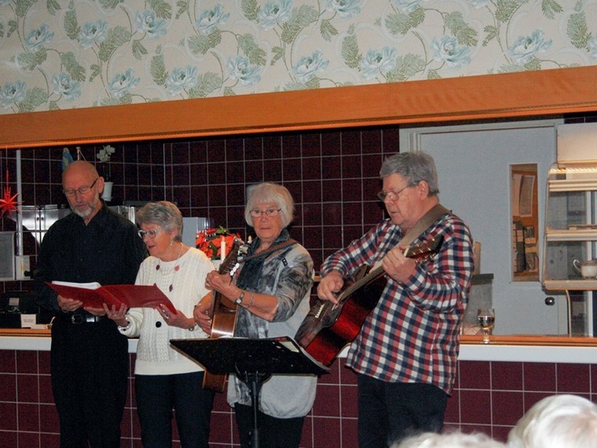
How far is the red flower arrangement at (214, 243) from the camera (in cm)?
516.0
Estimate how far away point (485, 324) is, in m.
4.137
